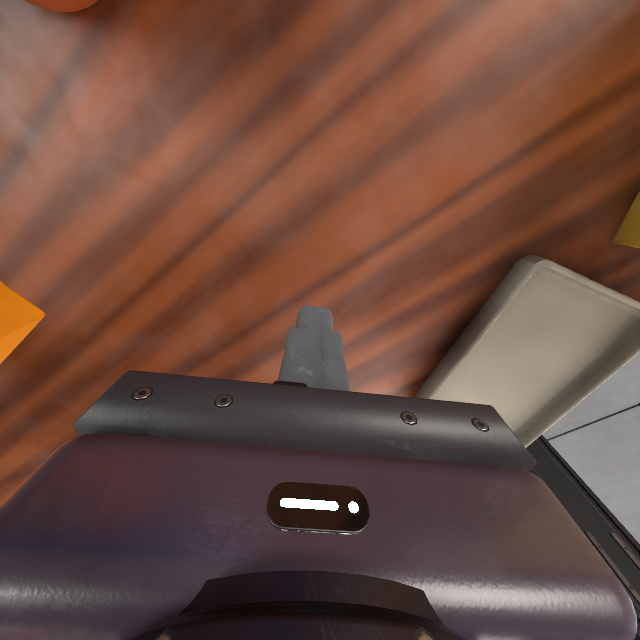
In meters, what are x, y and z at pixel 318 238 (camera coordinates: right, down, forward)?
(-0.001, -0.060, 0.189)

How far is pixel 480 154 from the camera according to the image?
16.6cm

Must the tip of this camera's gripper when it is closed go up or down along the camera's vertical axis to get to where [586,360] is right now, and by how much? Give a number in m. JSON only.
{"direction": "down", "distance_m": 0.037}

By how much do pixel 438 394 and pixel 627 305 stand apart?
0.536ft

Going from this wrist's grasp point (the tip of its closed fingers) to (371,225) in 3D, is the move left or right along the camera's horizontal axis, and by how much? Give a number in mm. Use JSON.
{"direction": "right", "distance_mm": 41}

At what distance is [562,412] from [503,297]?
0.156 m

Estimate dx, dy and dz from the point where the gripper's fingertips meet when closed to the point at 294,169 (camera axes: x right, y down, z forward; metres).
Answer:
(-0.013, -0.099, 0.005)

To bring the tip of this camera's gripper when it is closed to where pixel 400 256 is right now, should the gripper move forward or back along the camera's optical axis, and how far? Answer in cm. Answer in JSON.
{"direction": "forward", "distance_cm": 3.3}

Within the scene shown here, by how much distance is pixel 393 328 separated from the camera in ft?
0.744

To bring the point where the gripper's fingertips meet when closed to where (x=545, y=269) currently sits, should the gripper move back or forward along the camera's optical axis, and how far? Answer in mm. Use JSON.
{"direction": "forward", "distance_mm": 30}

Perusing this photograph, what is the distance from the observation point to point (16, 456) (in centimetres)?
30.4

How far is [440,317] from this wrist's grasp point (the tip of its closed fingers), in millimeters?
122

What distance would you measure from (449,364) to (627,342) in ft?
0.505

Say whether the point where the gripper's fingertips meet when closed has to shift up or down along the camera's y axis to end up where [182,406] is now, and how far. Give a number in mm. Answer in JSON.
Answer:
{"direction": "down", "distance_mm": 22}

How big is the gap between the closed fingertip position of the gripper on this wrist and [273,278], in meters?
0.061

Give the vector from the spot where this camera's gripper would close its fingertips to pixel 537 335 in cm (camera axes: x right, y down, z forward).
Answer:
(19.5, 1.3, 6.2)

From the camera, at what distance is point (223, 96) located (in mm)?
151

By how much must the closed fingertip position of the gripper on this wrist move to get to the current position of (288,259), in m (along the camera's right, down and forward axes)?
(-0.020, -0.046, 0.033)

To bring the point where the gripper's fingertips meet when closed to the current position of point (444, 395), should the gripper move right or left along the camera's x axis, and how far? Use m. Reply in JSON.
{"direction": "right", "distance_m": 0.129}

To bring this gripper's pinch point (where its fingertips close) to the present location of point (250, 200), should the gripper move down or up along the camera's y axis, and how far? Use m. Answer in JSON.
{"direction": "up", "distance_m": 0.082}
